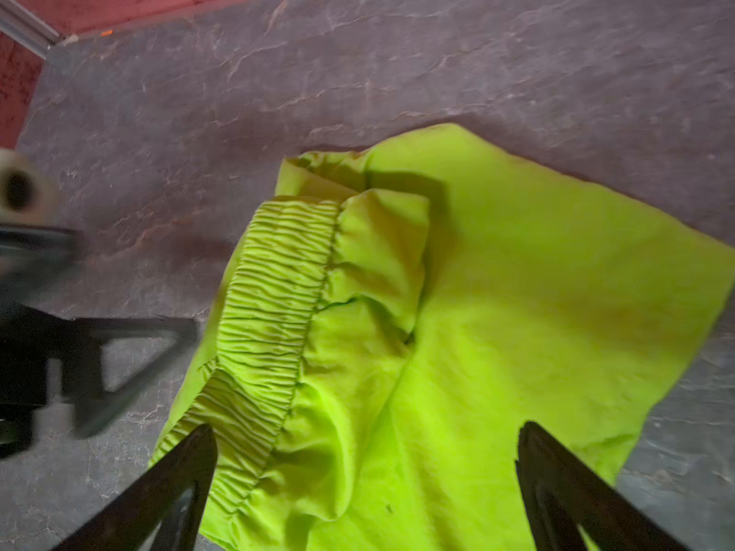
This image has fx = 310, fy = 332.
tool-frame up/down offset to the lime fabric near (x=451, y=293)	down by 23 mm
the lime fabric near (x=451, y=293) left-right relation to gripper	right
